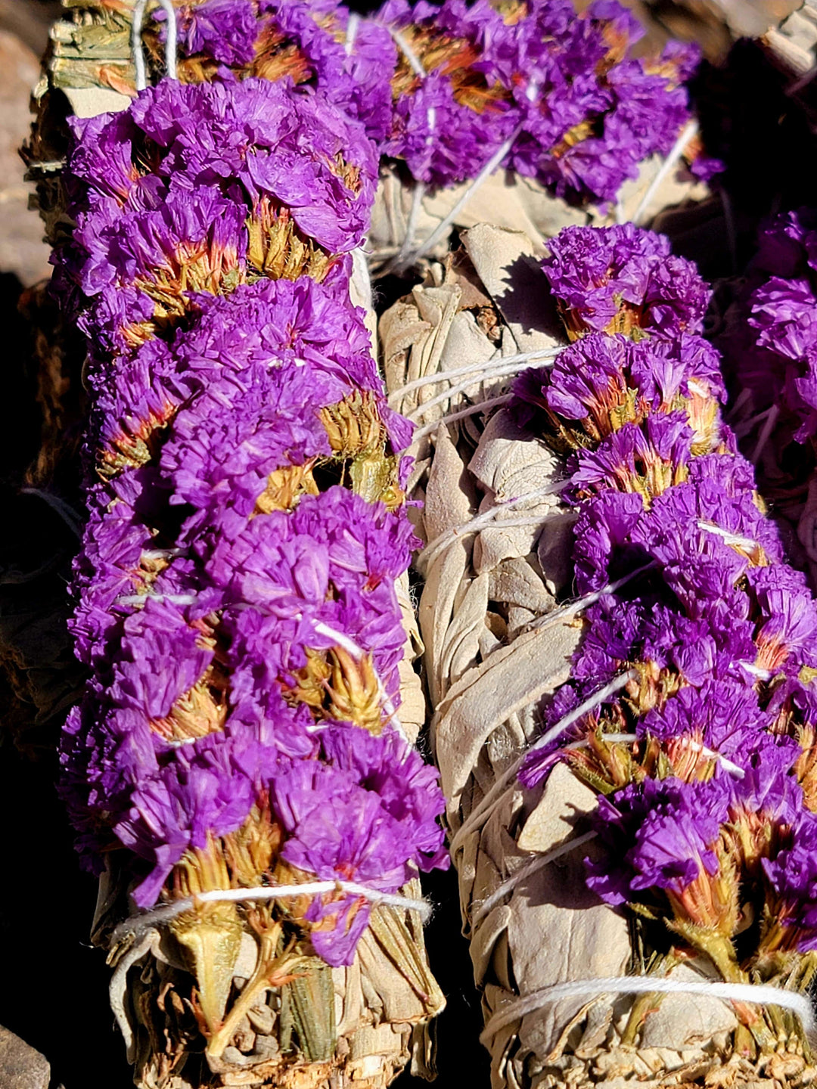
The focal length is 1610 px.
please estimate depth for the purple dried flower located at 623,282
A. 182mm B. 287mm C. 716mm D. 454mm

A. 182mm

